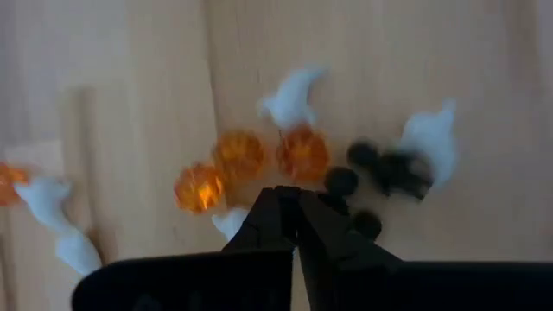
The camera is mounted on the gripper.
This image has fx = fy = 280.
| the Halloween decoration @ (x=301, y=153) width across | 2.3 cm |
